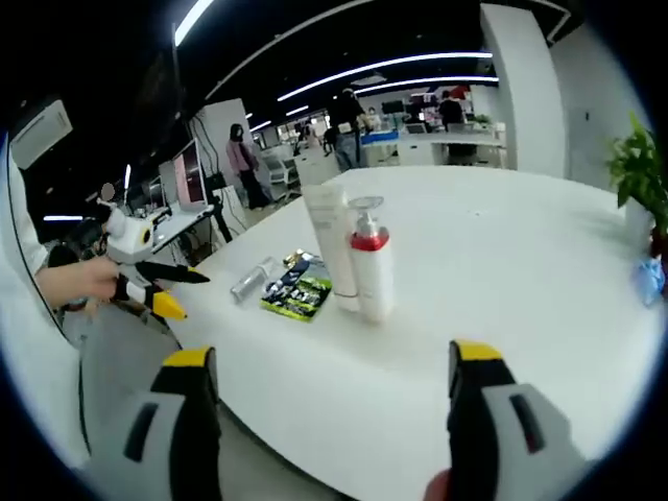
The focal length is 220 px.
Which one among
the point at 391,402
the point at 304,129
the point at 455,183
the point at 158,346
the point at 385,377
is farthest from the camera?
the point at 304,129

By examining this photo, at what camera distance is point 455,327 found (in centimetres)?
24.1

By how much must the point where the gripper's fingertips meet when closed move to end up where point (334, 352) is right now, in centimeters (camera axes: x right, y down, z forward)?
(-0.8, 7.8, 13.4)

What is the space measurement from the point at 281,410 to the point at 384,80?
6.276m

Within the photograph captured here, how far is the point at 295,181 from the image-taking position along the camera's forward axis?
11.328 feet

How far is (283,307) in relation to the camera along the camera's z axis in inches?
13.94

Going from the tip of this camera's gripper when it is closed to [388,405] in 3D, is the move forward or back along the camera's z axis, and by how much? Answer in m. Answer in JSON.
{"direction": "forward", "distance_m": 0.054}

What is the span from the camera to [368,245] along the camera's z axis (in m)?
0.229

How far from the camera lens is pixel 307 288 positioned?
0.382 meters

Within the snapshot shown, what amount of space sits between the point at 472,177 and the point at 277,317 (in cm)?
85.1

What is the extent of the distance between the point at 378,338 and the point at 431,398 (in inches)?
4.27

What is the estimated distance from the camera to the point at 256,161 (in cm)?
329.8

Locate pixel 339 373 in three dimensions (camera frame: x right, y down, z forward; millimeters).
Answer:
(9, 149, 233)

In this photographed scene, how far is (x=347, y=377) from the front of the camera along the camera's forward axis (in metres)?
0.226

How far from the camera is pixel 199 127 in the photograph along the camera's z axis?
3470 millimetres

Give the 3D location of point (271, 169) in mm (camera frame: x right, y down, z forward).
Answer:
(-1001, -1333, 3399)

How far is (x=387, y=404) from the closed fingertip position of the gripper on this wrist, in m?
0.131

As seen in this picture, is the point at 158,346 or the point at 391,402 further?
the point at 158,346

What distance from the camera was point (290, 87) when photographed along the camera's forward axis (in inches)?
164.48

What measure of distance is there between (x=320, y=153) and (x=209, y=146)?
2.721 m

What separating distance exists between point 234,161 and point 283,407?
362.4 cm

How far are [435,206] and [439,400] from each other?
0.514 metres

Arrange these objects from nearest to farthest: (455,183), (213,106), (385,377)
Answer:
(385,377), (455,183), (213,106)

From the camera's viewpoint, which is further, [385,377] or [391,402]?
[385,377]

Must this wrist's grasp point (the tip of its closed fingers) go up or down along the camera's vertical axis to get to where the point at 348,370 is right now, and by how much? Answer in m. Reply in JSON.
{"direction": "down", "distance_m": 0.089}

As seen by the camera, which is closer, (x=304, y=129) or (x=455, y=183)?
(x=455, y=183)

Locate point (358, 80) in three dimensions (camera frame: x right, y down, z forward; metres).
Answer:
(0.663, -4.196, 4.242)
